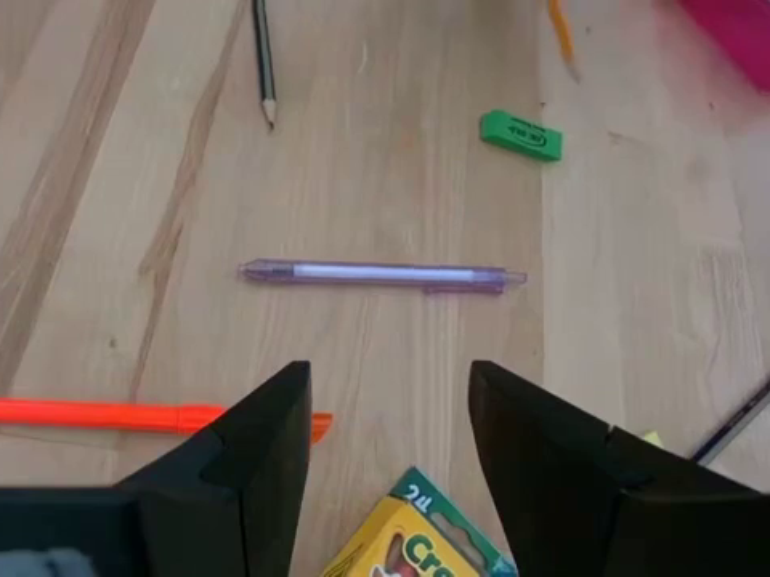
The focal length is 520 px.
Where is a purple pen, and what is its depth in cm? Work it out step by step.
Pixel: (438, 279)
Edge pixels: (239, 271), (525, 281)
Apparent size = √((525 − 239)² + (281 − 271)²) = 286 px
Physical size ≈ 14.8 cm
Distance from the camera = focal length × physical size / apparent size = 520 × 14.8 / 286 = 26.9 cm
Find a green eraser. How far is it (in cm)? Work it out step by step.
Pixel: (509, 133)
Edge pixels: (482, 122), (561, 148)
Apparent size = √((561 − 482)² + (148 − 122)²) = 83 px
Physical size ≈ 5.0 cm
Distance from the camera = focal length × physical size / apparent size = 520 × 5.0 / 83 = 31.3 cm
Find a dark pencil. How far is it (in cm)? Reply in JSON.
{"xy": [733, 423], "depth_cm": 27.2}
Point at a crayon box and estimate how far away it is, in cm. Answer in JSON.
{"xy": [406, 544], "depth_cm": 19.1}
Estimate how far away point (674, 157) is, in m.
0.33
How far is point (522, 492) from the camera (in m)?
0.08
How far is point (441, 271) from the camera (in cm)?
25.8
